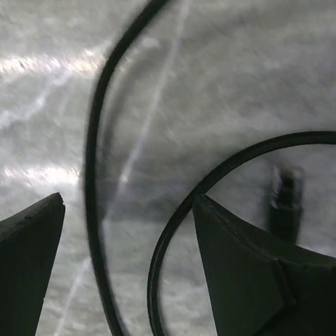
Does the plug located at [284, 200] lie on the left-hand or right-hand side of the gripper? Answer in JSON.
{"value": "right"}

